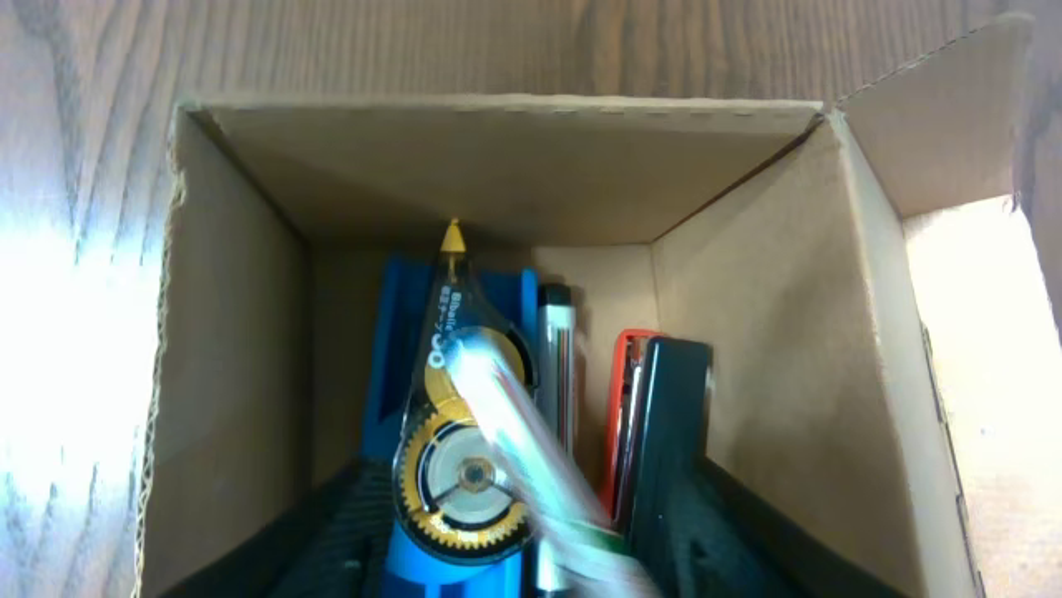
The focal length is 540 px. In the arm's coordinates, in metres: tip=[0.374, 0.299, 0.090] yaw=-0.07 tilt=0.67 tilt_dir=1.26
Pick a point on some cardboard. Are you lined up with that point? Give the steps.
Cardboard: pixel (709, 208)
Spot straight below the gripper: (484, 465)
Gap right in the picture ≈ 0.070 m
Gap up in the picture ≈ 0.080 m
Picture right, in the arm's axes = (cos(yaw), sin(yaw)) = (cos(-0.07), sin(-0.07)) = (0.998, -0.070)
Picture up, in the arm's axes = (-sin(yaw), cos(yaw)) = (0.070, 0.998)
Move = gap right × picture right + gap up × picture up = 0.070 × (0.998, -0.070) + 0.080 × (0.070, 0.998) = (0.075, 0.075) m
Goal = tip + move = (0.374, 0.299) + (0.075, 0.075) = (0.449, 0.374) m
Length of the move = √(0.075² + 0.075²) = 0.106 m
Lined up (within 0.02 m)? 0.106 ≥ 0.02, so no
